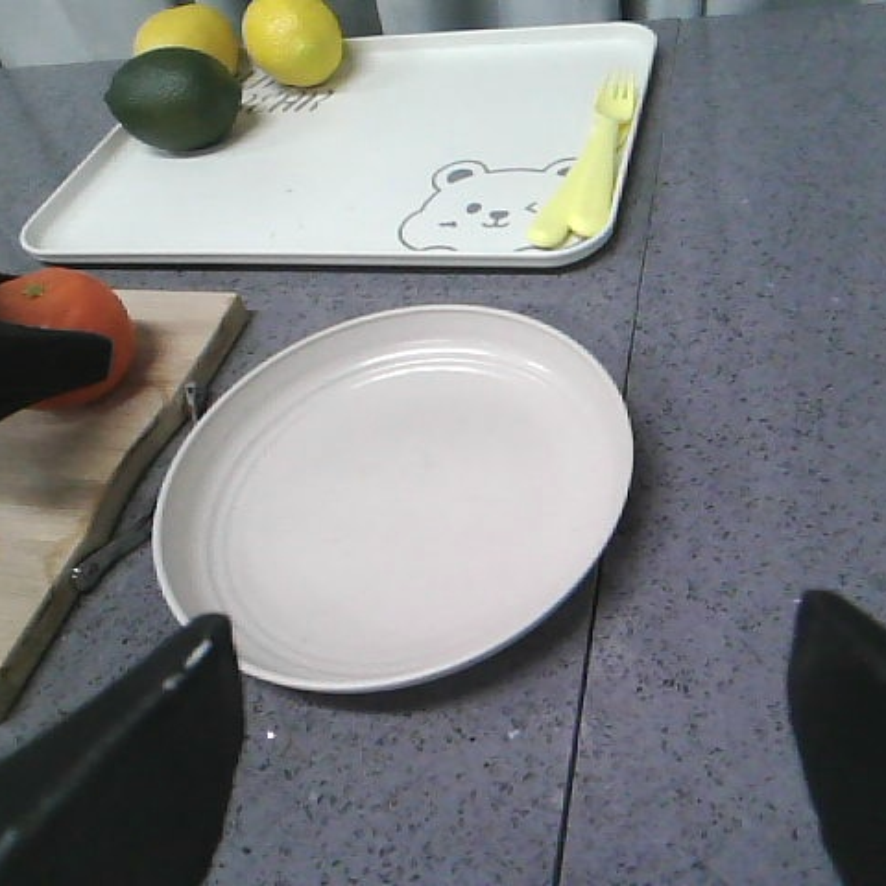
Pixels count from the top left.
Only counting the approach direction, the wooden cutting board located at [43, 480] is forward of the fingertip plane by 11 in.
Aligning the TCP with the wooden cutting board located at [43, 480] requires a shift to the left.
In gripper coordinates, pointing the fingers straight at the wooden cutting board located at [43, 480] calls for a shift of 8 in left and 4 in down.
